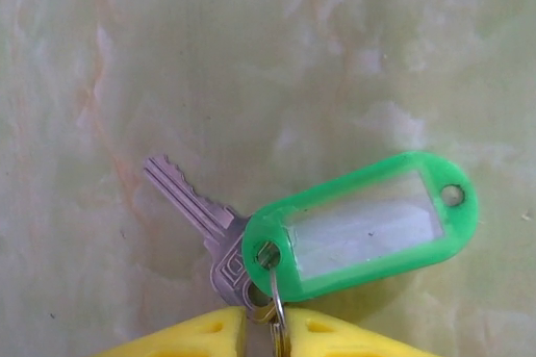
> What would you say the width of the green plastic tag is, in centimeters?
2
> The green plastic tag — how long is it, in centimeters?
5
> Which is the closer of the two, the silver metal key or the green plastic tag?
green plastic tag
